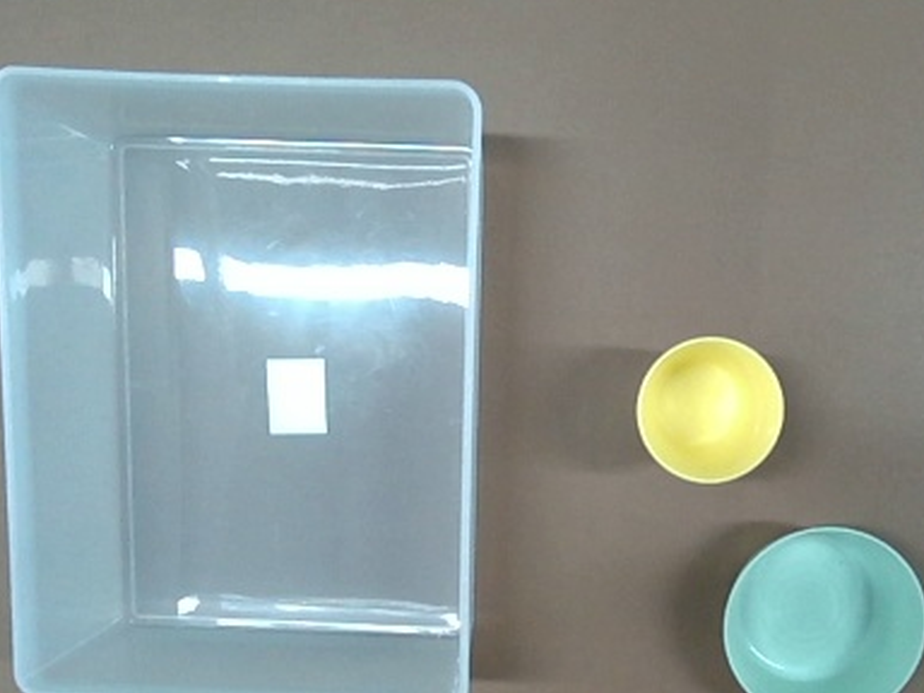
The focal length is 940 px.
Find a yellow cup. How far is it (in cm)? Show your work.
Location: (711, 398)
Endpoints: (638, 410), (783, 410)
Size in pixels = 783 − 638 = 145 px
Physical size ≈ 8.3 cm
Distance from the camera = focal length × physical size ÷ size in pixels = 940 × 8.3 ÷ 145 = 53.8 cm
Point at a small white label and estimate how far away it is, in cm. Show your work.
Location: (294, 381)
Endpoints: (297, 359), (297, 434)
Size in pixels = 434 − 359 = 75 px
Physical size ≈ 4.5 cm
Distance from the camera = focal length × physical size ÷ size in pixels = 940 × 4.5 ÷ 75 = 56.4 cm
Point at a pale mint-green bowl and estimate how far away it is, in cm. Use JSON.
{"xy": [828, 607], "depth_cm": 58.8}
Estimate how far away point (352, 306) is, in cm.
56.2
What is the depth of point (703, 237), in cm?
55.9
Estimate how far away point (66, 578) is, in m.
0.528
